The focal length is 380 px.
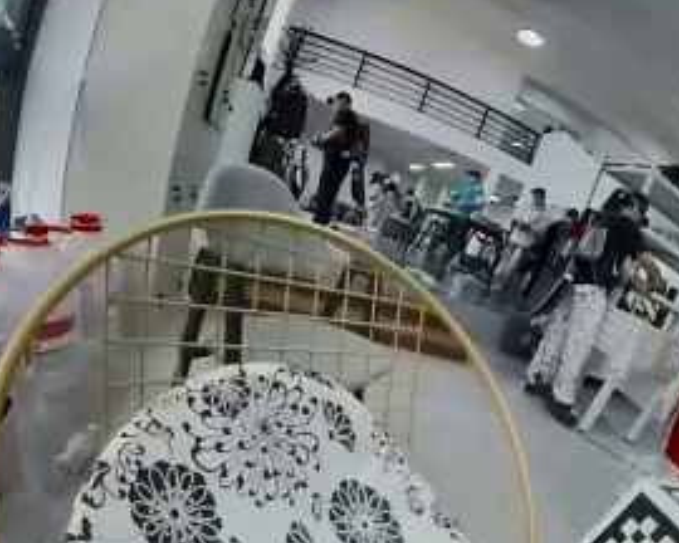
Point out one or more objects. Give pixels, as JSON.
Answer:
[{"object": "cushion", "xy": [247, 483]}]

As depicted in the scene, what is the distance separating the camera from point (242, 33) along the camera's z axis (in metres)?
1.762

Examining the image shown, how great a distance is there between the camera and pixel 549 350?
86.49 inches

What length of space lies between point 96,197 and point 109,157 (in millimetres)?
155

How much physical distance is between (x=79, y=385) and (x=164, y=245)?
633 mm

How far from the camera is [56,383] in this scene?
1.053 m

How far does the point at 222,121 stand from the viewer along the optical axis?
1914 millimetres

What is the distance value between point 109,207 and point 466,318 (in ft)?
8.541

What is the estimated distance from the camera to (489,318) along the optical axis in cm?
303.1

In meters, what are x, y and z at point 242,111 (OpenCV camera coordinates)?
(-0.557, -0.937, 2.215)

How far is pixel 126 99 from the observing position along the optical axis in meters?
1.304

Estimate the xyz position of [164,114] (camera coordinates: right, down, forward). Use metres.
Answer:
(-0.622, -0.584, 1.337)

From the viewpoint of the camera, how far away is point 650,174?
7.921 ft

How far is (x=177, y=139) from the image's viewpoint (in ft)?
4.529
